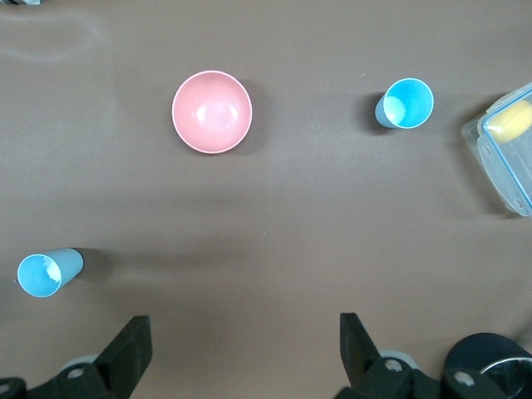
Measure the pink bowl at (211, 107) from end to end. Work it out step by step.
True span ~ 13.6 cm
Edge pixels: (211, 71), (211, 153)
Span in the image = 153 - 71 = 82 px
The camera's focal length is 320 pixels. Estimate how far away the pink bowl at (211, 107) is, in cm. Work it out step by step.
Depth = focal length * true span / span in the image = 320 * 13.6 / 82 = 53.1 cm
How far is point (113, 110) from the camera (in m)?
0.593
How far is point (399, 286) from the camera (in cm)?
60.9
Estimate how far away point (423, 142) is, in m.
0.577
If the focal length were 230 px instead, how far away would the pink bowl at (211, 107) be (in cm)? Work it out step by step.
Depth = focal length * true span / span in the image = 230 * 13.6 / 82 = 38.1 cm
